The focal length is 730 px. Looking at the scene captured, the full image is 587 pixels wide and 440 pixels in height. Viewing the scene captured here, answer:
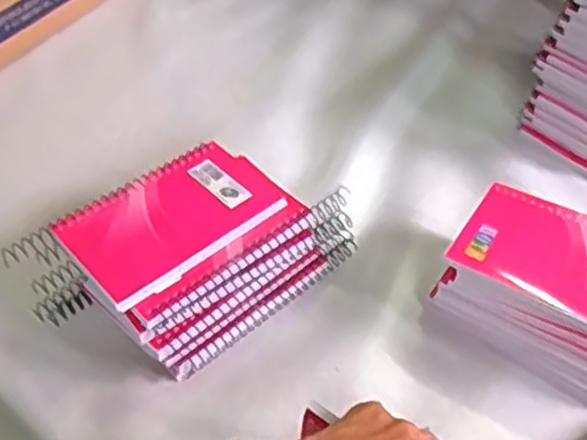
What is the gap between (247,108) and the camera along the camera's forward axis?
0.666m

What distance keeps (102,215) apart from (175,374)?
0.114m

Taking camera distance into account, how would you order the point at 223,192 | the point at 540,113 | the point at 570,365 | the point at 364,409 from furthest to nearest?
the point at 540,113 → the point at 223,192 → the point at 570,365 → the point at 364,409

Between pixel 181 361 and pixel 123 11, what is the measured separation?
45.8 cm

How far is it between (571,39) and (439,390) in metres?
0.295

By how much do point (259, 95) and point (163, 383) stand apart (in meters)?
0.304

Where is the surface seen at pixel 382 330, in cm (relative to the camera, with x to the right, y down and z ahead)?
(6.1, 7.7, 50.4)

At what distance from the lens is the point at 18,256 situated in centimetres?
47.5

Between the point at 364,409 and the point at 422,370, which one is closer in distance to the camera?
the point at 364,409

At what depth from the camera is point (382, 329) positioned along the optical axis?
1.661 feet

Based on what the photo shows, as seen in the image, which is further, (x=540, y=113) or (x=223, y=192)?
(x=540, y=113)

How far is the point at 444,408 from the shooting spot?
0.460 meters

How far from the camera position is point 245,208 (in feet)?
1.606

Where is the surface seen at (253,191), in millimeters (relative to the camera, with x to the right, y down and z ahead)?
(-28, -19, 502)

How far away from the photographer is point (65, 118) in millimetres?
649

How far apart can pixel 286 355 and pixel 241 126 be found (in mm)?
238

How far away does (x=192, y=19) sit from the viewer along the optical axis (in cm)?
77.4

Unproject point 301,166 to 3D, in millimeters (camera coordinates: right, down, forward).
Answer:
(7, -45, 609)

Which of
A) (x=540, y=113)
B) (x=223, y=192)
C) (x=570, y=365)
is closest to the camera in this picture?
(x=570, y=365)

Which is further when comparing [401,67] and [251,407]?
[401,67]

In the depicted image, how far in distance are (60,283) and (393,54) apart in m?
0.403

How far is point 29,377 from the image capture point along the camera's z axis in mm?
483

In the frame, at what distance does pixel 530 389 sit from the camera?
469mm
